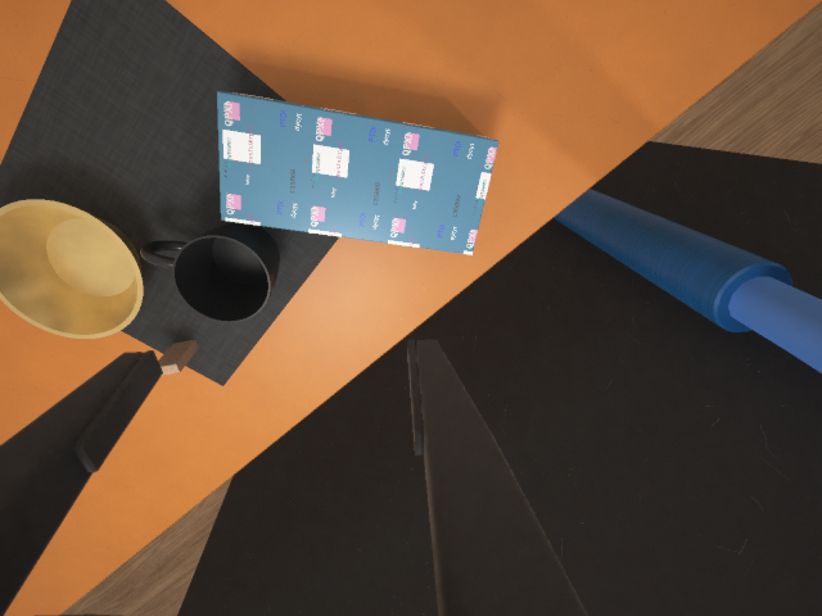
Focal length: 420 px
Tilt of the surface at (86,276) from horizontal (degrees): 0
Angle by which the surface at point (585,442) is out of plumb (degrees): 0
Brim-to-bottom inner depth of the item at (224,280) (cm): 7.2
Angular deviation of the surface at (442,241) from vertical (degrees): 90
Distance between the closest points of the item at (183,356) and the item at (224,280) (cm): 8.3
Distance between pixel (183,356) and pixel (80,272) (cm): 13.3
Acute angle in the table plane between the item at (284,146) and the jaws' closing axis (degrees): 10
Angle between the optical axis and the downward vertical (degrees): 26
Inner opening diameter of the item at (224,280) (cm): 8.1
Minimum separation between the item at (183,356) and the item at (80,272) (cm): 4.8
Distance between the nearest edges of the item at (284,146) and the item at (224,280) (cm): 0.9
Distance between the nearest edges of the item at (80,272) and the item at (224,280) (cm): 0.9
